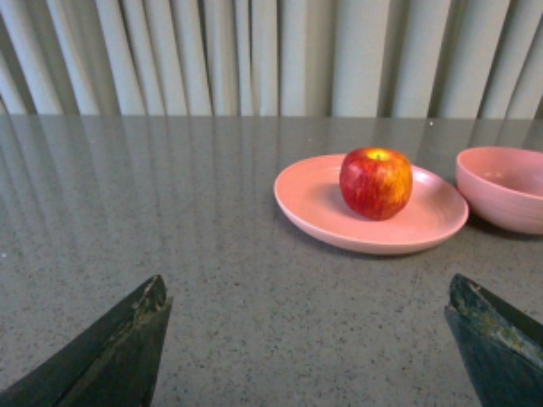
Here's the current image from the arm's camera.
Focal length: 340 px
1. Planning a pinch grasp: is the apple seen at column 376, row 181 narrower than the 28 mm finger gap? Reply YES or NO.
NO.
